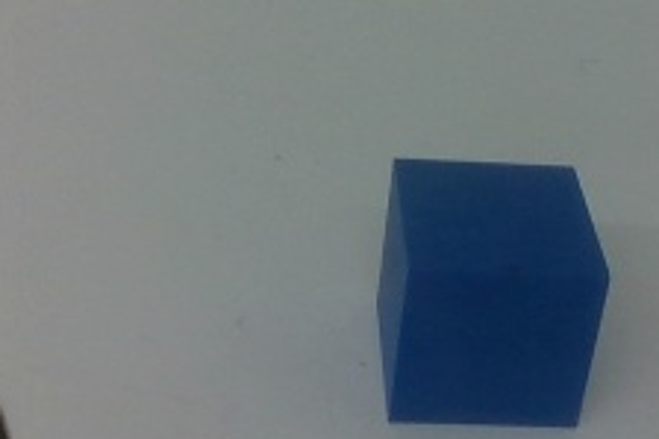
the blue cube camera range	12.4 inches
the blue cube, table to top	2.2 inches
